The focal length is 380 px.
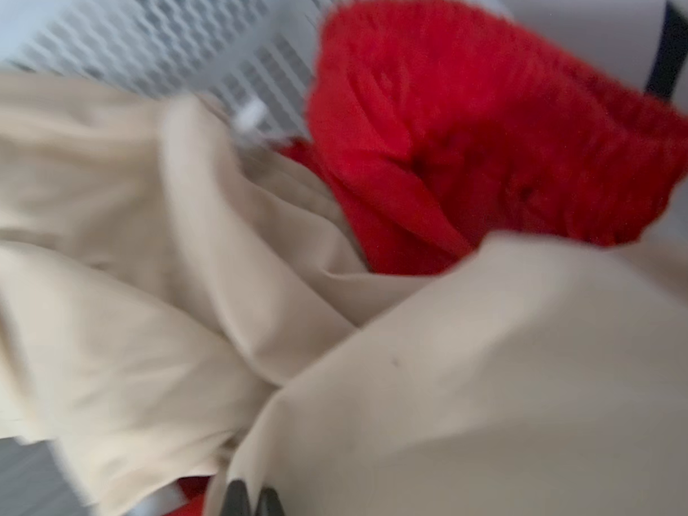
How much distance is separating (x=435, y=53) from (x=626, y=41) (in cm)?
9.1

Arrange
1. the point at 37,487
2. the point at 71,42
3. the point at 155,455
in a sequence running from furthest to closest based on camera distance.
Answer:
1. the point at 37,487
2. the point at 71,42
3. the point at 155,455

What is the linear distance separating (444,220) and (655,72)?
111mm

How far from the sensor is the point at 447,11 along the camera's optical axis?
182 millimetres

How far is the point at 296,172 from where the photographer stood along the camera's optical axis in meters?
0.20

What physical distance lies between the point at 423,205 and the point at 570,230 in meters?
0.06

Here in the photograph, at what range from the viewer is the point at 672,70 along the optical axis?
0.663 feet

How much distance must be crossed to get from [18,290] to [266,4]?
9.31 inches

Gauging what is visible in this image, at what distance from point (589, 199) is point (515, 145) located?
0.03 meters

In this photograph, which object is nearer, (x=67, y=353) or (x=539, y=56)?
(x=67, y=353)

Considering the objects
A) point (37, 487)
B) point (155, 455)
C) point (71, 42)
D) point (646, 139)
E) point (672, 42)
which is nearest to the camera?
point (155, 455)

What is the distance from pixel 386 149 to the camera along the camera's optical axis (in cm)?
17.8

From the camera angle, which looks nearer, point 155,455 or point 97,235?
point 155,455

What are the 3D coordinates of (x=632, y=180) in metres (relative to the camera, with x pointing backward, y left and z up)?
(-0.169, -0.104, 0.026)

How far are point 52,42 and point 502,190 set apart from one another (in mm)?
269

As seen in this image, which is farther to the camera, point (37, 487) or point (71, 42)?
point (37, 487)

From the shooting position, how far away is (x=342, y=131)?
17.6 centimetres

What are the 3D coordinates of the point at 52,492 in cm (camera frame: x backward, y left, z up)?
(-25.1, 23.2, -17.5)

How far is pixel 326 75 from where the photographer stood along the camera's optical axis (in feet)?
0.59

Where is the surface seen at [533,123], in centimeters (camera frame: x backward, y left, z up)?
(-17.9, -7.4, 5.0)

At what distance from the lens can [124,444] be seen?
133mm

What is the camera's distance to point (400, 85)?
17.7 cm

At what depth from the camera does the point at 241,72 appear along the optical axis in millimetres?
294
